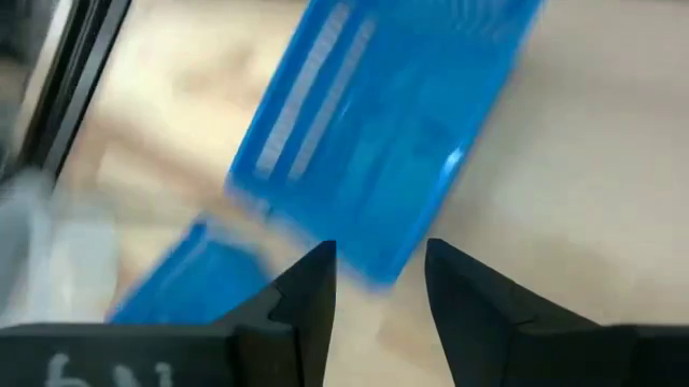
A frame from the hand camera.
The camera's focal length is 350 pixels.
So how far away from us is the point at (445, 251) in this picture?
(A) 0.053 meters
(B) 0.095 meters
B
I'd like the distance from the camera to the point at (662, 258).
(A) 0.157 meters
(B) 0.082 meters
A
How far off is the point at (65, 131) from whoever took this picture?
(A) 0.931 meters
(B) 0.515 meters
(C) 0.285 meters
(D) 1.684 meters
B
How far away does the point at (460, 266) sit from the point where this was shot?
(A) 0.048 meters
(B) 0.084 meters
B
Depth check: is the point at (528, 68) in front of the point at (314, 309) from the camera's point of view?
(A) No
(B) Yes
A
